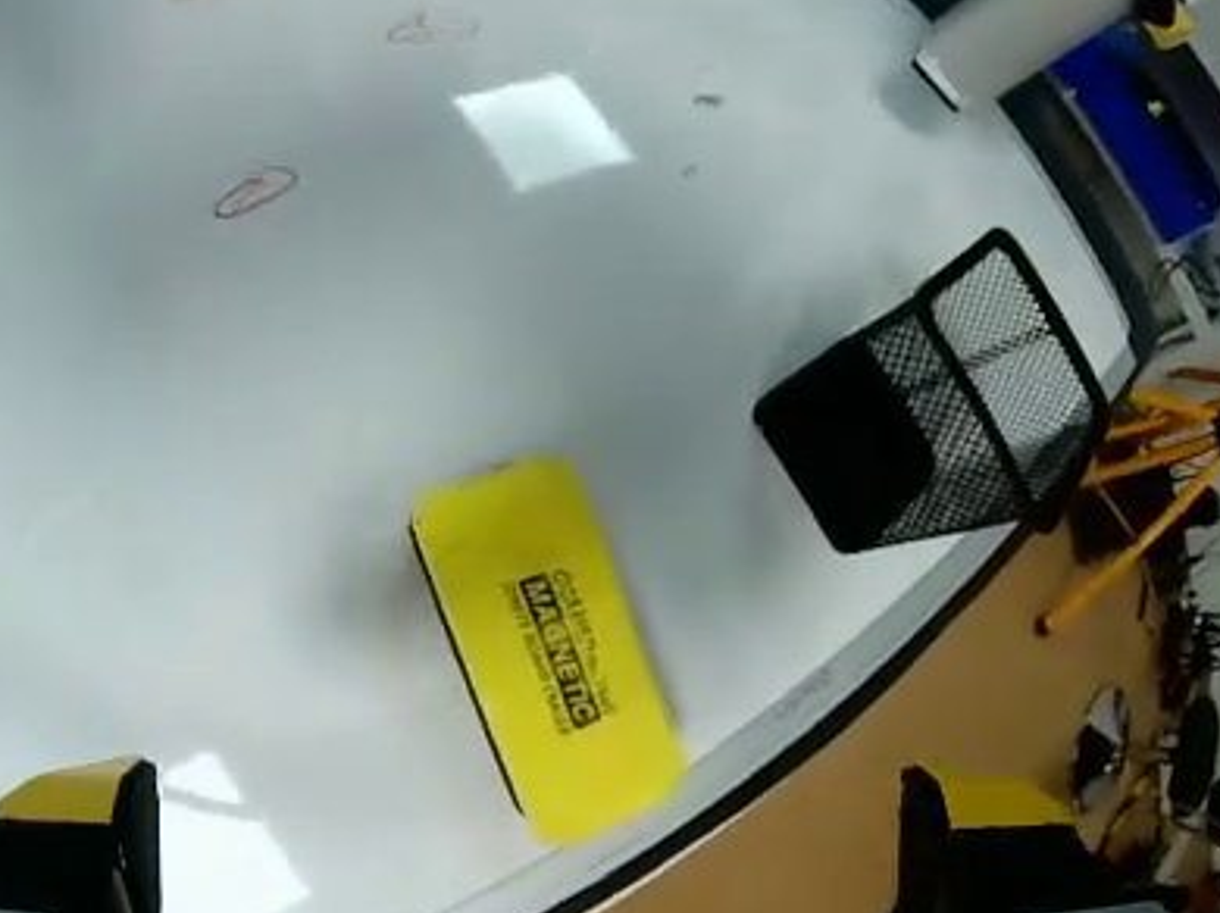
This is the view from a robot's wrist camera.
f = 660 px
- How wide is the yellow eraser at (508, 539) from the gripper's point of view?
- Around 4.8 cm, I'd say.
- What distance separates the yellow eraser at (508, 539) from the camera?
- Close to 18.3 cm.
